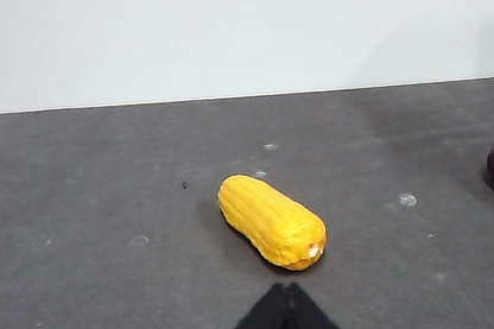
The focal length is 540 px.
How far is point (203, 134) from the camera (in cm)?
63.5
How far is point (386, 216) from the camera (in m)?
0.451
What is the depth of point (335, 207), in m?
0.467
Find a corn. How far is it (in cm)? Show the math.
Pixel: (271, 221)
Endpoints: (254, 247), (286, 196)
Size in pixels = sqrt((286 - 254)**2 + (247 - 196)**2) = 60 px
Real size ~ 4.5 cm
Depth = focal length * real size / size in pixels = 540 * 4.5 / 60 = 40.5 cm
